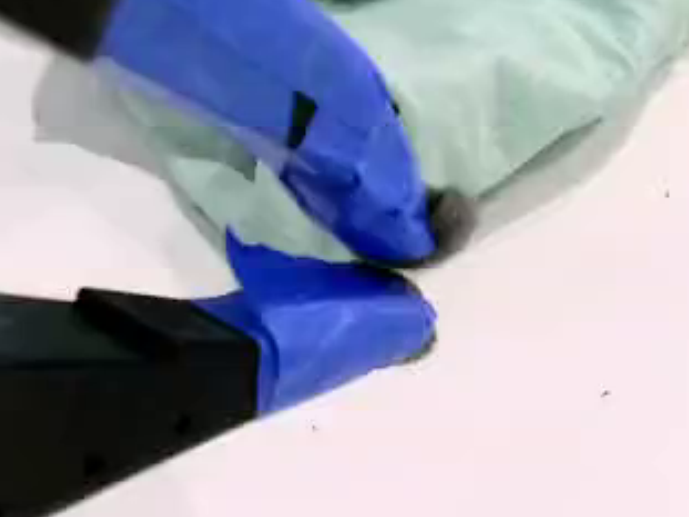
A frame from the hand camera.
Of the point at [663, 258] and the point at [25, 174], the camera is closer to the point at [663, 258].
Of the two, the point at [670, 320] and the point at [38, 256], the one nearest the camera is the point at [670, 320].
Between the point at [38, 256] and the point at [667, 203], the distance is 0.14 m.
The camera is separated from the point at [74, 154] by 0.24 m.
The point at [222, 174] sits 0.22 m from the camera.
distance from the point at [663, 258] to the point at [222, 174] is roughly 0.10 m
